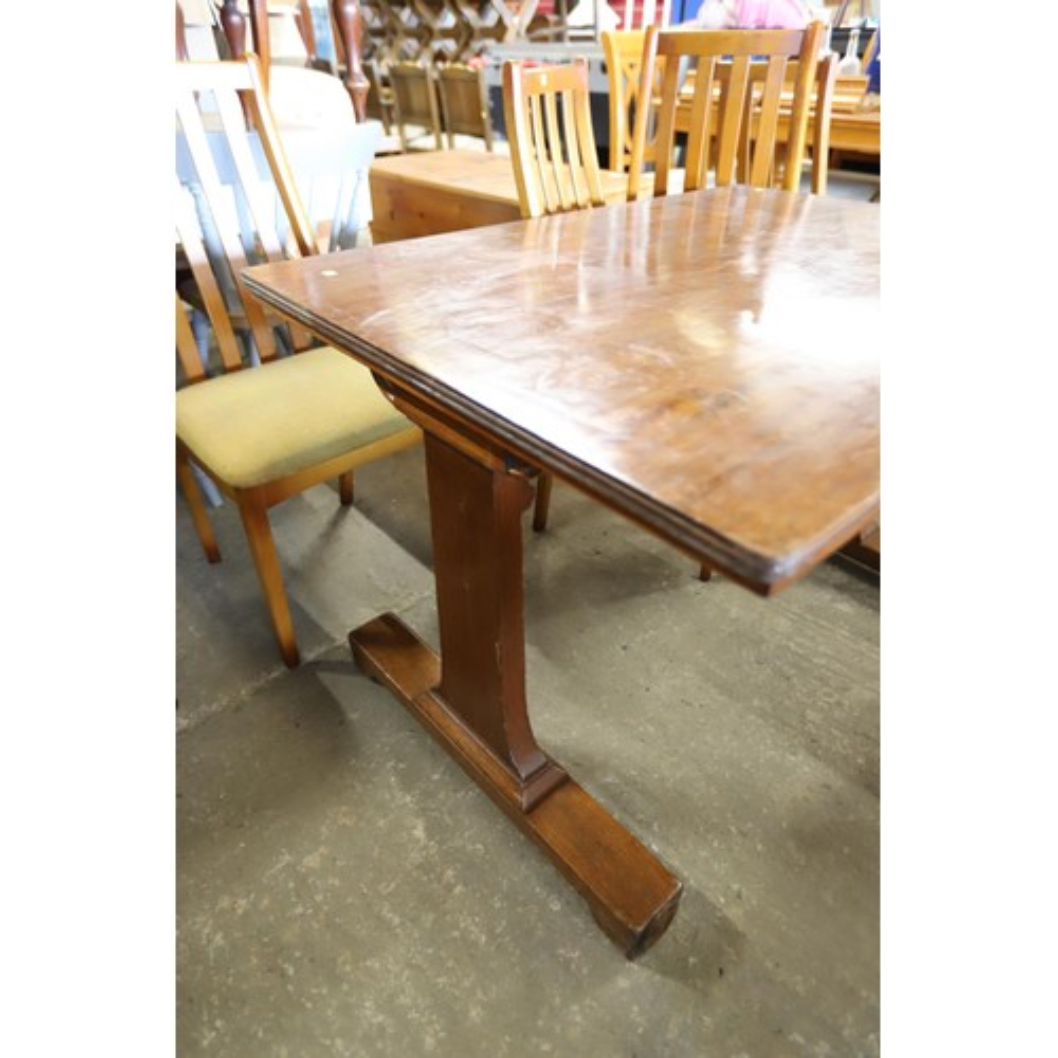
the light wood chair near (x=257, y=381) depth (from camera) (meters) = 1.45
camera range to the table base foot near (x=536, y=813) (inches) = 47
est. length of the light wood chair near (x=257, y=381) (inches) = 37
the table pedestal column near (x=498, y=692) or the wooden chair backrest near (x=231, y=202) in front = table pedestal column
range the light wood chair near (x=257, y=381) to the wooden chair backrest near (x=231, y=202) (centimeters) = 30
